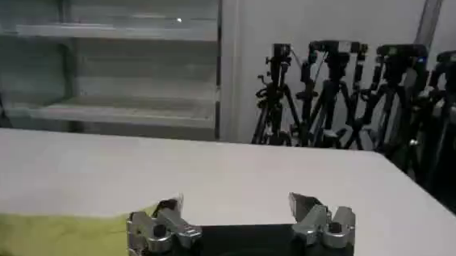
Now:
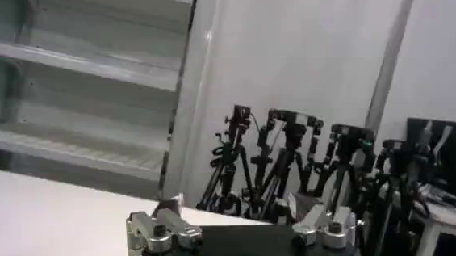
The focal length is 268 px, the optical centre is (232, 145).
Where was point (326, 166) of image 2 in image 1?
[373, 92]
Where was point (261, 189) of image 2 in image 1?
[309, 123]
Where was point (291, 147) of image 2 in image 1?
[335, 77]
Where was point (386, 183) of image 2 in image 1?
[442, 100]
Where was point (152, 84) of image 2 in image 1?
[193, 37]
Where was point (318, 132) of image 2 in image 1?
[362, 58]
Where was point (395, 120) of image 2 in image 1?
[452, 29]
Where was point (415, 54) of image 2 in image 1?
out of view
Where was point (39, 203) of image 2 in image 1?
[135, 154]
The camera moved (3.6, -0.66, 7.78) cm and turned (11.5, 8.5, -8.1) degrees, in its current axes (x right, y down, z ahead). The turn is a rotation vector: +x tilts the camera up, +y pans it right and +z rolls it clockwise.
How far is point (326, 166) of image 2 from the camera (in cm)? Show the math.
Match in image 1: (373, 92)
Lens distortion: small
With the camera's turn undone = (373, 92) rotated by (-11.5, -8.5, 8.1) degrees = (326, 164)
Shift in y = 164 − 166 = -2 px, too small to triangulate
Depth by eye ≈ 137.1 cm
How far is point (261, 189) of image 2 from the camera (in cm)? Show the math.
Match in image 1: (309, 123)
Lens distortion: small
With the camera's turn undone = (309, 123) rotated by (-11.5, -8.5, 8.1) degrees = (266, 185)
Shift in x = 266 − 261 = 5 px, too small to triangulate
Depth by eye ≈ 123.6 cm
